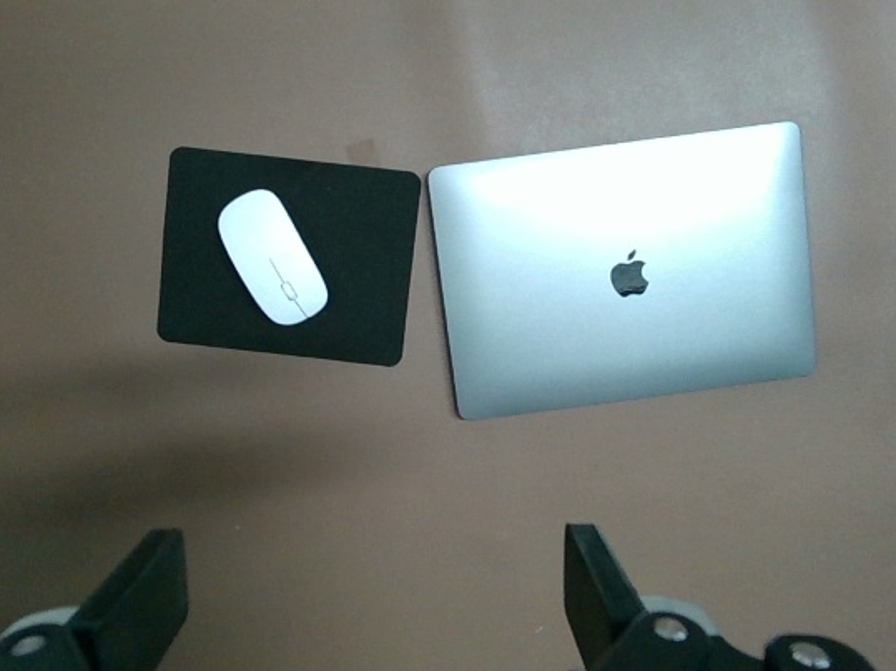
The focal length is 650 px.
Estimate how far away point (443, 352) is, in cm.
53.8
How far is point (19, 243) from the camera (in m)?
0.53
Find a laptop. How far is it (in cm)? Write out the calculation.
Position in the image: (637, 269)
Edges: (443, 294), (806, 248)
Apparent span = sqrt((806 - 443)**2 + (294 - 248)**2) = 366 px
True span ~ 29.9 cm
Distance = focal length * true span / apparent span = 650 * 29.9 / 366 = 53.1 cm
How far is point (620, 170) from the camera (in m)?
0.52
